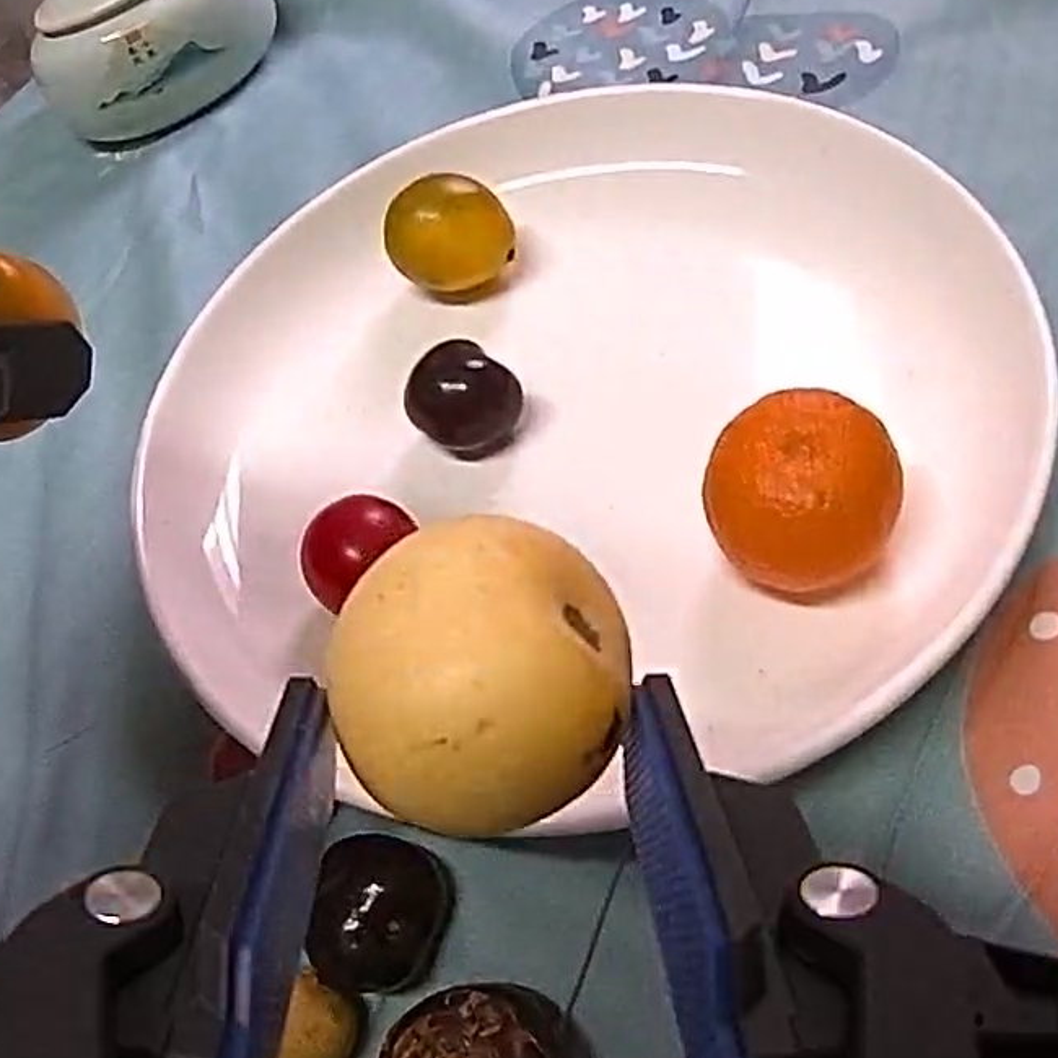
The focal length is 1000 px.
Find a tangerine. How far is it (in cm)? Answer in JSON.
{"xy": [803, 492], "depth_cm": 20.8}
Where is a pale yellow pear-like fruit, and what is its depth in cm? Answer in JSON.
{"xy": [480, 676], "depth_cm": 10.7}
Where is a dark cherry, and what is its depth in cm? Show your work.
Pixel: (464, 399)
Endpoints: (417, 361), (514, 441)
Size in pixels = sqrt((514 - 417)^2 + (441 - 361)^2) = 126 px
Physical size ≈ 3.5 cm
Depth = focal length * physical size / size in pixels = 1000 * 3.5 / 126 = 27.8 cm
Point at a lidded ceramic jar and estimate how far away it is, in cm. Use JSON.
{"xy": [155, 30], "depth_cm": 44.1}
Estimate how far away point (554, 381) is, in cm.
29.6
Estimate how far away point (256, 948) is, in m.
0.077
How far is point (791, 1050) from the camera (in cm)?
6.4
